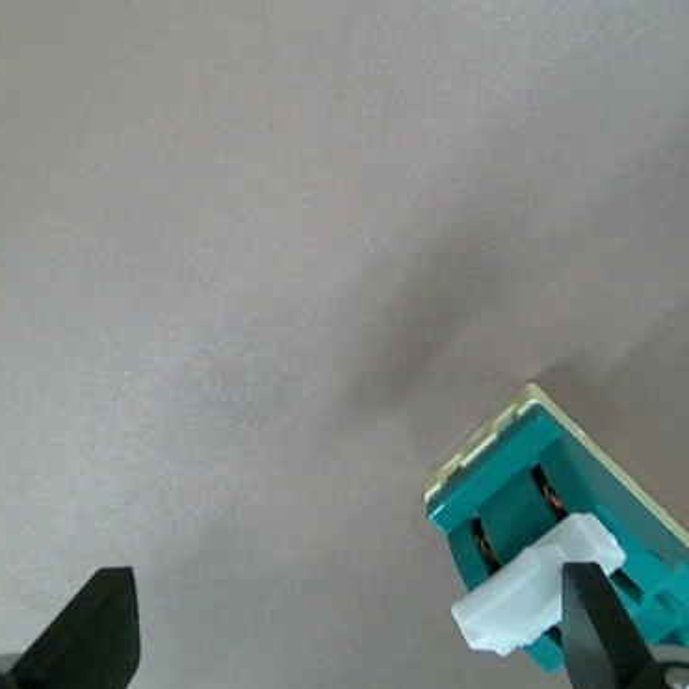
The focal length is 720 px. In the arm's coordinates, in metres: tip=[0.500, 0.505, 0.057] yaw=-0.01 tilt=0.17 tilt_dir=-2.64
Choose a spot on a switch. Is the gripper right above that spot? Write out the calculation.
Switch: at (543, 578)
Going straight down, the gripper lands at: (387, 471)
Offset right in the image ≈ 0.044 m
Offset up in the image ≈ -0.001 m
Image right, in the arm's axes = (cos(yaw), sin(yaw)) = (cos(-0.01), sin(-0.01)) = (1.000, -0.010)
Image up, in the arm's axes = (-sin(yaw), cos(yaw)) = (0.010, 1.000)
Move = offset right * image right + offset up * image up = 0.044 * (1.000, -0.010) + (-0.001) * (0.010, 1.000) = (0.044, -0.001) m
Target = tip + move = (0.500, 0.505) + (0.044, -0.001) = (0.544, 0.504) m
Length of the move = sqrt(0.044^2 + (-0.001)^2) = 0.044 m
Lined up (within 0.02 m)? 0.044 >= 0.02, so no
